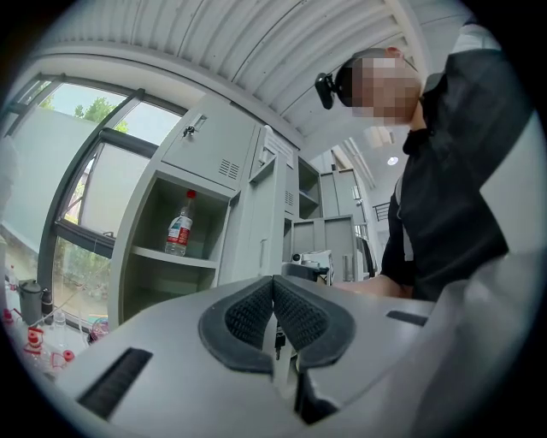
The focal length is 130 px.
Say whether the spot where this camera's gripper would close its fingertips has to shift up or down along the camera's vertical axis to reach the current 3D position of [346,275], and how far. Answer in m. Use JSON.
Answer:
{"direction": "down", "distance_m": 0.152}

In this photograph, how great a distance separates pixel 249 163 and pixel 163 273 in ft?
2.238

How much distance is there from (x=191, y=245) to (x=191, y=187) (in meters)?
0.434

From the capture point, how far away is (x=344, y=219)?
0.464 meters

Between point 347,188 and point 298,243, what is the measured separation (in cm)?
54.6

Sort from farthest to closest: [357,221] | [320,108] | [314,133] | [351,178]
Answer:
[314,133] > [320,108] > [351,178] > [357,221]

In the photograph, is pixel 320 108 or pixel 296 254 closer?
pixel 296 254

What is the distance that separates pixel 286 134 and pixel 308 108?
0.447m

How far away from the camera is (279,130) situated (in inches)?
57.62

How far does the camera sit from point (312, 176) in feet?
3.035

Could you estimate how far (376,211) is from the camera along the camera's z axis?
4.986 metres

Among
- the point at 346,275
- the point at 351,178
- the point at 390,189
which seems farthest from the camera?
the point at 390,189

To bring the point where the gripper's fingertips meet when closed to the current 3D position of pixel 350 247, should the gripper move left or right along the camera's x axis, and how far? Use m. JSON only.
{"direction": "right", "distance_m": 0.278}

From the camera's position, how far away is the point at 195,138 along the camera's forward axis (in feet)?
1.186

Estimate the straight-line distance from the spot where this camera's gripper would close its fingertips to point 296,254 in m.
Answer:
0.179

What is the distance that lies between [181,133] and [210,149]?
0.382ft

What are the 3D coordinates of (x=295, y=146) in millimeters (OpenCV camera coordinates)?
(326, -1004, 1689)

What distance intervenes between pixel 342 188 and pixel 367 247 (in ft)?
6.101

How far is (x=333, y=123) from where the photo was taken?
134.2cm

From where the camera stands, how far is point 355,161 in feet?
14.204

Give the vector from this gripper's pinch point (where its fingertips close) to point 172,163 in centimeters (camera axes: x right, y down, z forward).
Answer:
(-29.9, -20.8, 19.4)

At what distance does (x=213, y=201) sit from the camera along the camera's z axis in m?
0.462

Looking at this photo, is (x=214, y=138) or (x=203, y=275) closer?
(x=214, y=138)

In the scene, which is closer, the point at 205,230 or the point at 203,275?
the point at 203,275

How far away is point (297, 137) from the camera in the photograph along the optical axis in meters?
1.615

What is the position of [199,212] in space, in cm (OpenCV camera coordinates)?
(-41.0, -2.6, 67.1)

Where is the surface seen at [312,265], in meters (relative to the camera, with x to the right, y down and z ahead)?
(0.082, 0.099, 0.248)
